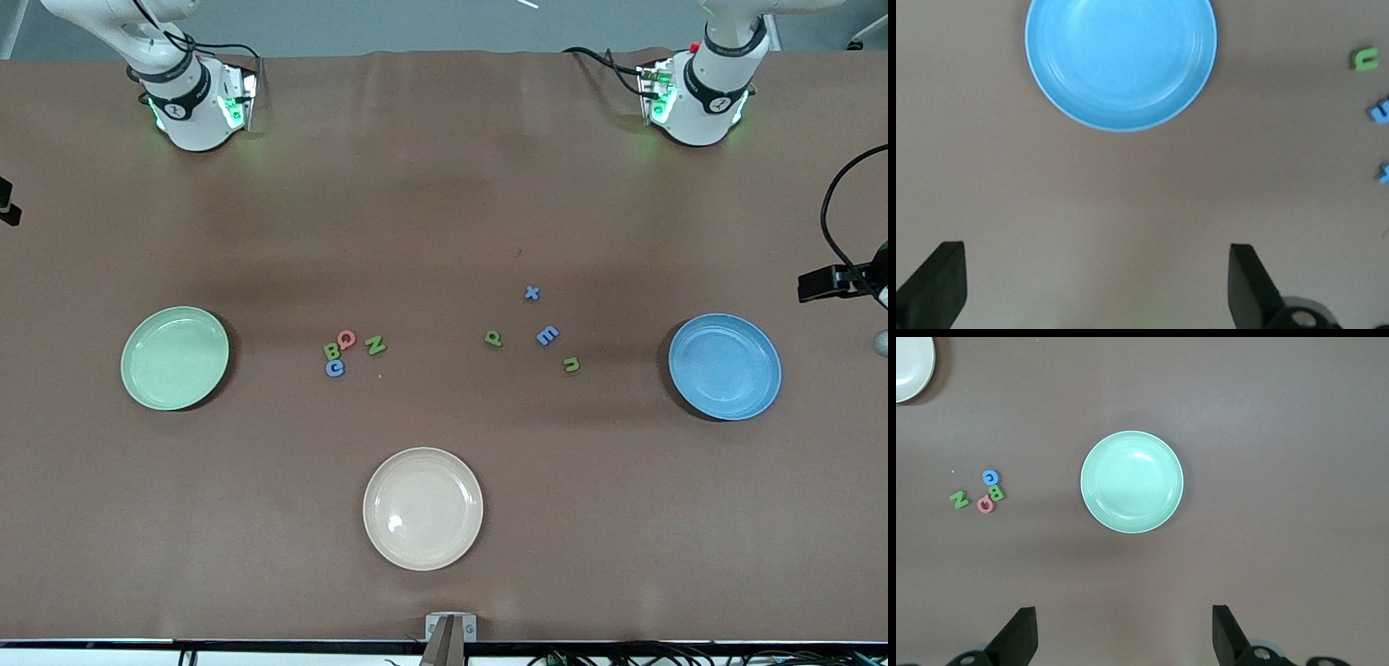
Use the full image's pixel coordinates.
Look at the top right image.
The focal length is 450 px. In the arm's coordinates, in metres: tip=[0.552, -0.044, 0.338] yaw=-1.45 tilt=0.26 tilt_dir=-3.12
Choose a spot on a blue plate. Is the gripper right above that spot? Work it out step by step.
Blue plate: at (1121, 39)
Going straight down, the gripper lands at: (1122, 50)
Error right in the picture ≈ -0.001 m
Error up in the picture ≈ 0.012 m
Picture right, in the arm's axes = (cos(yaw), sin(yaw)) = (cos(-1.45), sin(-1.45)) = (0.121, -0.993)
Picture up, in the arm's axes = (-sin(yaw), cos(yaw)) = (0.993, 0.121)
Move = error right * picture right + error up * picture up = -0.001 * (0.121, -0.993) + 0.012 * (0.993, 0.121) = (0.012, 0.002) m
New position = tip + move = (0.552, -0.044) + (0.012, 0.002) = (0.564, -0.042) m
Length of the move = sqrt(0.012^2 + 0.002^2) = 0.012 m
Lined up (within 0.02 m)? 0.012 < 0.02, so yes
